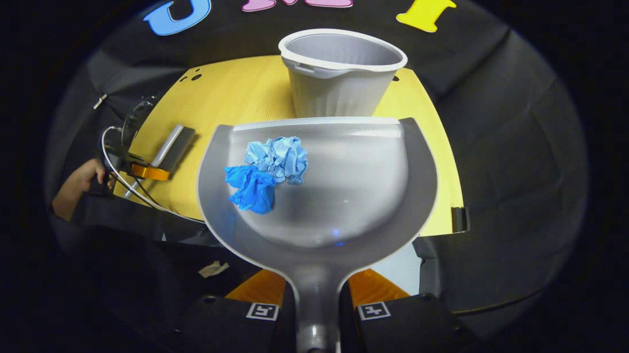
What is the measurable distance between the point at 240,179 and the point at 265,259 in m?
0.083

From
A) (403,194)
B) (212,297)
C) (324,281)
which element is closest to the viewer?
(212,297)

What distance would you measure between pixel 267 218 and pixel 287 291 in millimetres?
84

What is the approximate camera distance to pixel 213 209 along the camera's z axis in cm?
13.7

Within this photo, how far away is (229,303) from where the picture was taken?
60mm

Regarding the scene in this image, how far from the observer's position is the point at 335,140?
17.4 centimetres

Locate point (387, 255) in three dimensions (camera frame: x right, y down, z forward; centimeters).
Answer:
(4.9, 6.0, 10.6)

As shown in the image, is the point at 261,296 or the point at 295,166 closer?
the point at 261,296

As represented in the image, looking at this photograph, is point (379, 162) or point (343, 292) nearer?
point (343, 292)

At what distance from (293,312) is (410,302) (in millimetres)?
58

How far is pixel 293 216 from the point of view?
157 mm

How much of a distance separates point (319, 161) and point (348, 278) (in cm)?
11.6

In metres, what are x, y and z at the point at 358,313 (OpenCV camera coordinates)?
(0.020, 0.071, 0.059)

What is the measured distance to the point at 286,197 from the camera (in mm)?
163

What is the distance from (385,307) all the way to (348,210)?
10.3 centimetres

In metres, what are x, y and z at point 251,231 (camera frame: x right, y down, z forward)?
(-0.055, 0.055, 0.148)

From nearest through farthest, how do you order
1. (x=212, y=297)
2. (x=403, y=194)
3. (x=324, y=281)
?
1. (x=212, y=297)
2. (x=324, y=281)
3. (x=403, y=194)

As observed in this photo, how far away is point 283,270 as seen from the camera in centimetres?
10.3

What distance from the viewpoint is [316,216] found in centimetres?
15.6

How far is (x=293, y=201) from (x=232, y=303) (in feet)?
0.368

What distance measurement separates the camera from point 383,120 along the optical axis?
167mm

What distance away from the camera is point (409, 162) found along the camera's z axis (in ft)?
0.521

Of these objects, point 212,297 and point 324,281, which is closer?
point 212,297
